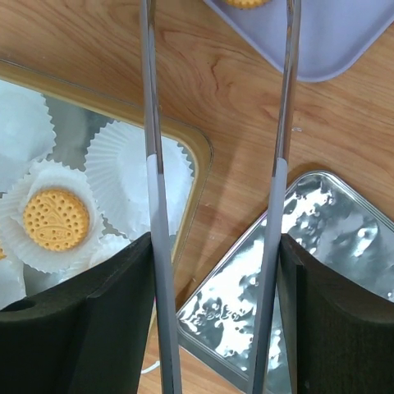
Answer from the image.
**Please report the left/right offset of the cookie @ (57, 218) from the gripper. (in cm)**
left: 12.4 cm

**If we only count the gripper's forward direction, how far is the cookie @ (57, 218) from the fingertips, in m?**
~0.074 m

